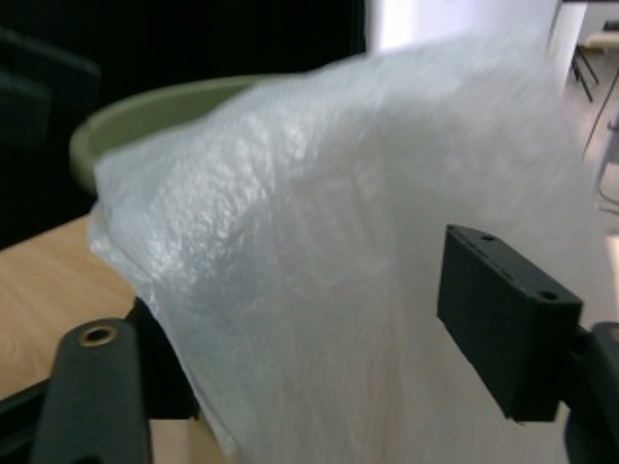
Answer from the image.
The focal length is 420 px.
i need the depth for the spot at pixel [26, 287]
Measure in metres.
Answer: From the lens, the spot at pixel [26, 287] is about 0.42m away.
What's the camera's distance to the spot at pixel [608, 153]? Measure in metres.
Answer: Measured from the camera, the spot at pixel [608, 153] is 1.63m away.
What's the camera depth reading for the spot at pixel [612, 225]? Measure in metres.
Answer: Seen from the camera, the spot at pixel [612, 225] lies at a depth of 1.74m.
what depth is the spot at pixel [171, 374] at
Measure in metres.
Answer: The spot at pixel [171, 374] is at a depth of 0.07m.
